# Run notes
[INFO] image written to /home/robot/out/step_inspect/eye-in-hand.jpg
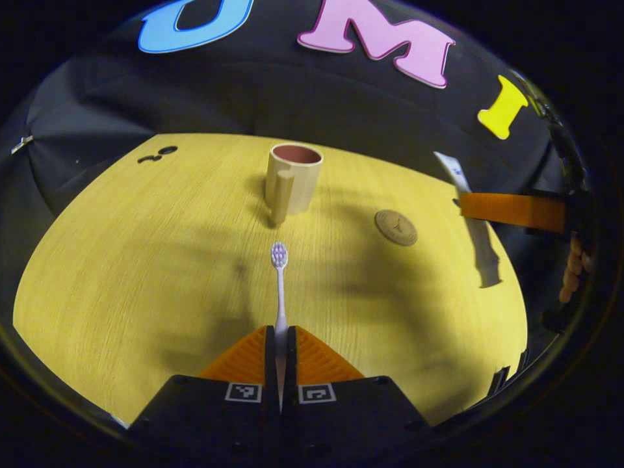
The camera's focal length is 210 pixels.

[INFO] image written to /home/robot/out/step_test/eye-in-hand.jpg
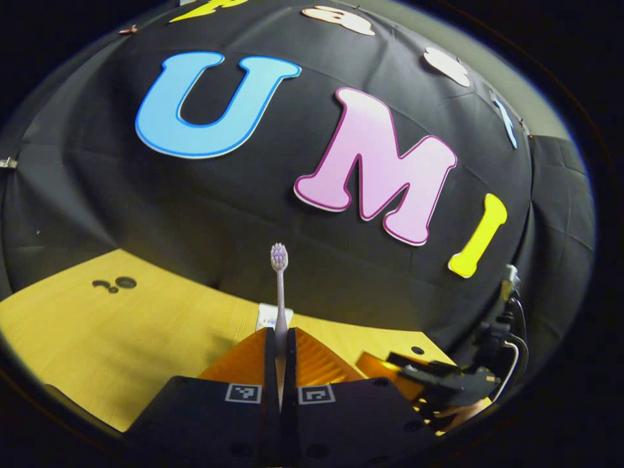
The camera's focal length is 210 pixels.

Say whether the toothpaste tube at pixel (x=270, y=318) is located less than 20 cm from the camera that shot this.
no
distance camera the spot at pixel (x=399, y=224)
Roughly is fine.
It's about 45 cm away.
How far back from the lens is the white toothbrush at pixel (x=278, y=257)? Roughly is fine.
It's roughly 16 cm from the lens.
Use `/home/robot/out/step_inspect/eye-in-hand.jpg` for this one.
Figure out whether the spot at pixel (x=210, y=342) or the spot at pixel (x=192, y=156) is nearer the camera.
That would be the spot at pixel (x=210, y=342).
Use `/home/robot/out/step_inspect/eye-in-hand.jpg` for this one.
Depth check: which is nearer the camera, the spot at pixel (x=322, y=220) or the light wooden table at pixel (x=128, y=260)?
The light wooden table at pixel (x=128, y=260), it seems.
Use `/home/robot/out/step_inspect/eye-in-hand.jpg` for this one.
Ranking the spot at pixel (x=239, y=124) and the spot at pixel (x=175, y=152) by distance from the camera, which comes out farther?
That would be the spot at pixel (x=239, y=124).
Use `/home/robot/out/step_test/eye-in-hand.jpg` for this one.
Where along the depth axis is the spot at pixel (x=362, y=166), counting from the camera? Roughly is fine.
Close to 39 cm.
